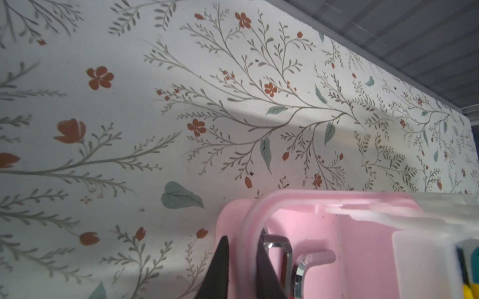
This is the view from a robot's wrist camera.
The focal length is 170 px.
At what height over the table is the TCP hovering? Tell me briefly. The drop is 4.6 cm.
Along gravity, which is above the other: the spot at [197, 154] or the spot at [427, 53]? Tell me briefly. It's the spot at [427, 53].
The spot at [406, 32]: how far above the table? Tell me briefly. Its height is 3.1 cm.
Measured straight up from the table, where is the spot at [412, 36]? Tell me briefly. It's 3.1 cm up.
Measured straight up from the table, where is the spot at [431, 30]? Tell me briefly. Its height is 4.9 cm.
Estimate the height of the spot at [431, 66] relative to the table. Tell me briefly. Its height is 1.5 cm.
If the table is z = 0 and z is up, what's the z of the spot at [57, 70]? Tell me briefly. It's 0.0 cm up.
